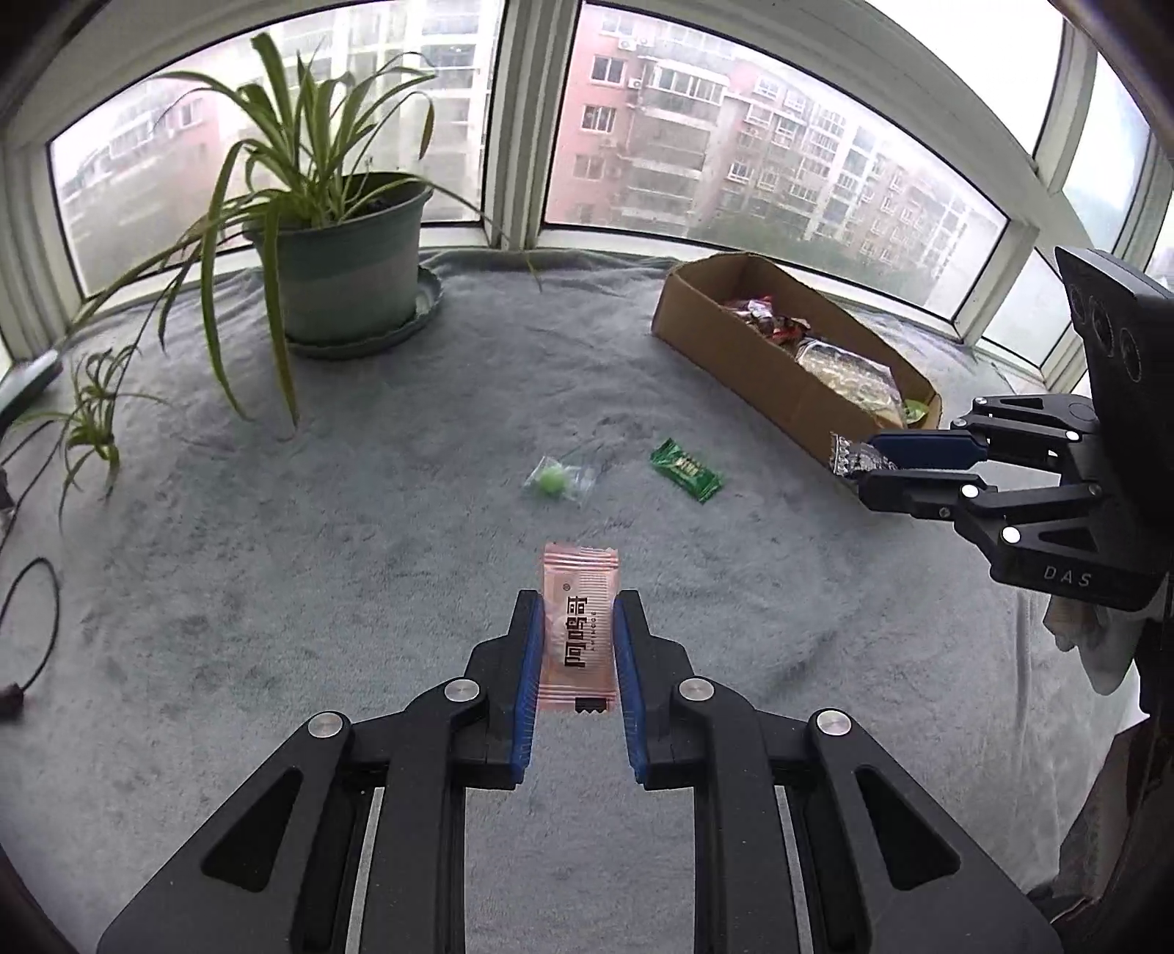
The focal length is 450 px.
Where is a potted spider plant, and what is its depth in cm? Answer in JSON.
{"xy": [352, 256], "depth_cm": 24.5}
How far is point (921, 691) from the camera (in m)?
0.212
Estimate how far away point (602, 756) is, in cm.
17.9
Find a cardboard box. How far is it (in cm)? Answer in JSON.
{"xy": [733, 351], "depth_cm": 32.9}
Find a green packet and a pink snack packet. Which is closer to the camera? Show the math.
Green packet: pixel (686, 470), depth ≈ 28.5 cm
Pink snack packet: pixel (577, 632), depth ≈ 12.0 cm
Depths: 12.0 < 28.5
Closer to the camera: pink snack packet
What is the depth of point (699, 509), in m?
0.273
